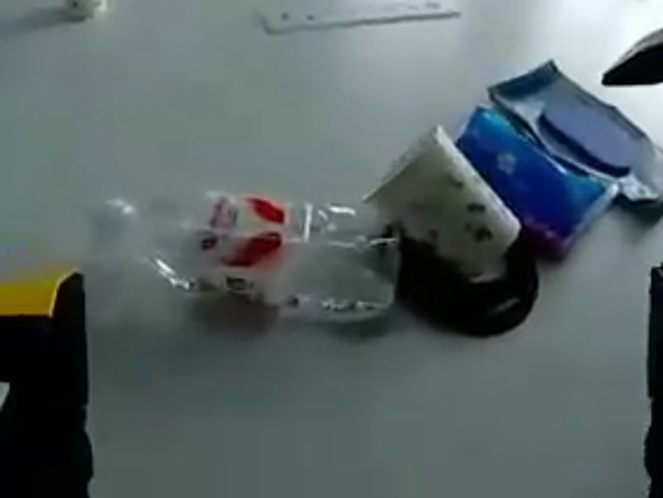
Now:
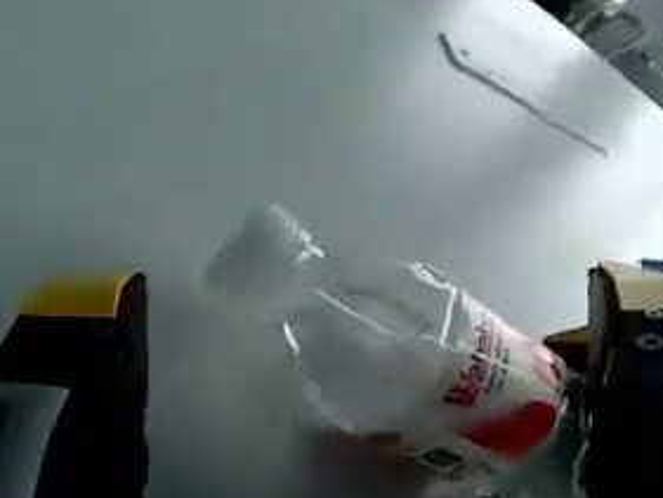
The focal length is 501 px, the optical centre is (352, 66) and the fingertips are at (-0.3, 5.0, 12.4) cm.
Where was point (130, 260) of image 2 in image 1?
[65, 268]
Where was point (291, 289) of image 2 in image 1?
[132, 232]
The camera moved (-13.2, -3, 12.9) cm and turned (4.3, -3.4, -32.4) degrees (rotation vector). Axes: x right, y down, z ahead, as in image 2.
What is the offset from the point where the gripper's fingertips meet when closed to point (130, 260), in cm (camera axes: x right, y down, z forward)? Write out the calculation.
Match in image 1: (65, 268)
Lens distortion: too large to triangulate
Depth: about 14.2 cm
Right of the camera: about -7.2 cm
Down from the camera: about 6.3 cm
From the fingertips = (right, down, depth) - fingertips = (-7.2, 6.3, 14.2) - (-0.3, 5.0, 12.4) = (-6.9, 1.3, 1.8) cm
Between the fingers? no
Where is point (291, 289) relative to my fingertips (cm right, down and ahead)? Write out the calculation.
Match in image 1: (132, 232)
Lens distortion: too large to triangulate
Depth: about 13.0 cm
Right of the camera: about -1.7 cm
Down from the camera: about 6.3 cm
From the fingertips = (right, down, depth) - fingertips = (-1.7, 6.3, 13.0) - (-0.3, 5.0, 12.4) = (-1.4, 1.3, 0.6) cm
Between the fingers? maybe
